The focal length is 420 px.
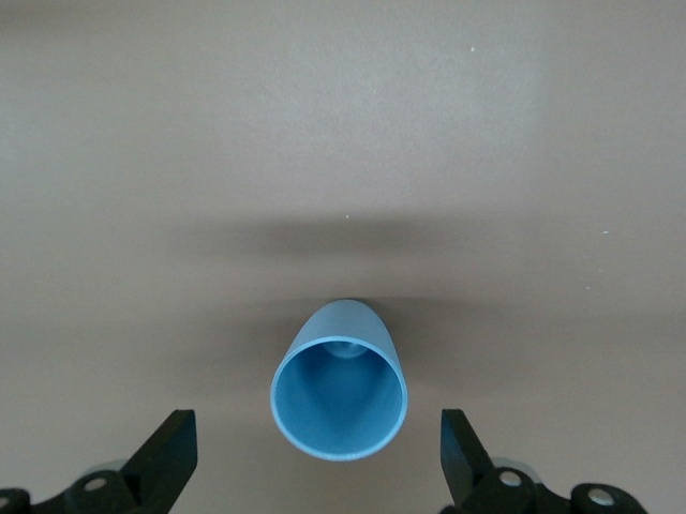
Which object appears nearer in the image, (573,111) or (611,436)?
(573,111)

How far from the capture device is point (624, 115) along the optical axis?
27.5 cm

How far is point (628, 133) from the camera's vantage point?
278mm

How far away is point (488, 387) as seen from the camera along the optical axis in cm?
33.9

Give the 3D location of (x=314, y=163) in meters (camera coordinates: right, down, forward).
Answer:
(-0.022, -0.069, 0.293)

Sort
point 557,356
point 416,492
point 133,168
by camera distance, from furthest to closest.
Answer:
point 416,492 → point 557,356 → point 133,168

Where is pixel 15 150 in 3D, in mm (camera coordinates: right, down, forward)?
(-238, -80, 297)

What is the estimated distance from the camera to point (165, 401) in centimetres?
35.4

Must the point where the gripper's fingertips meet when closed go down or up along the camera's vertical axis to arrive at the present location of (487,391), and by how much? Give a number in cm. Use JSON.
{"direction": "down", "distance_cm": 4.4}

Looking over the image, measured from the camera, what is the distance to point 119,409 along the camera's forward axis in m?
0.36

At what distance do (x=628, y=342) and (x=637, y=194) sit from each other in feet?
0.38

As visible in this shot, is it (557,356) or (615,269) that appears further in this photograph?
(557,356)

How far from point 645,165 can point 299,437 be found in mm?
297

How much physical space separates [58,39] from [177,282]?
0.595 ft

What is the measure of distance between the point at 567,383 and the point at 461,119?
227 mm

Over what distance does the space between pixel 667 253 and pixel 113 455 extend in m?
0.49

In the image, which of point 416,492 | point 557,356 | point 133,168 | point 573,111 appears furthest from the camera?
point 416,492

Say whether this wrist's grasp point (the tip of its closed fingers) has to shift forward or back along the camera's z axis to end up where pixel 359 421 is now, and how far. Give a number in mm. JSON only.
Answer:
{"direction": "forward", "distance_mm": 119}

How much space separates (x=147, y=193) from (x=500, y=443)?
349 mm

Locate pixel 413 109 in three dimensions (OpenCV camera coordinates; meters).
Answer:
(0.045, -0.103, 0.280)

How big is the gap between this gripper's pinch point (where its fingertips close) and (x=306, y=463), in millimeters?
234

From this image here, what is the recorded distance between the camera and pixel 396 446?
1.171 ft

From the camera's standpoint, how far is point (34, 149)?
0.30m

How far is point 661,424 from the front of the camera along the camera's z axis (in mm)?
340

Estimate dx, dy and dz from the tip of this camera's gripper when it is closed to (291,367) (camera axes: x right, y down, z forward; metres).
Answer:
(-0.027, 0.010, 0.118)

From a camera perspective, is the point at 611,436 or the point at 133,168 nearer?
the point at 133,168

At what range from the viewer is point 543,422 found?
1.131 feet
